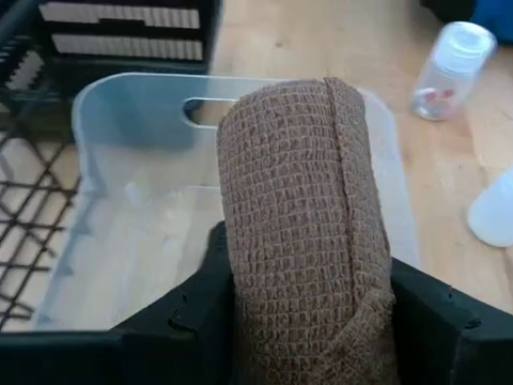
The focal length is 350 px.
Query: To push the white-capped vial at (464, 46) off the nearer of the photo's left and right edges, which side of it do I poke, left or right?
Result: left
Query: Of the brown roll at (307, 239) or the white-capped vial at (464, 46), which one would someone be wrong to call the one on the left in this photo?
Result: the white-capped vial
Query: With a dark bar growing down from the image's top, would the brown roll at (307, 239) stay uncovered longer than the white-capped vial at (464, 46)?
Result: yes
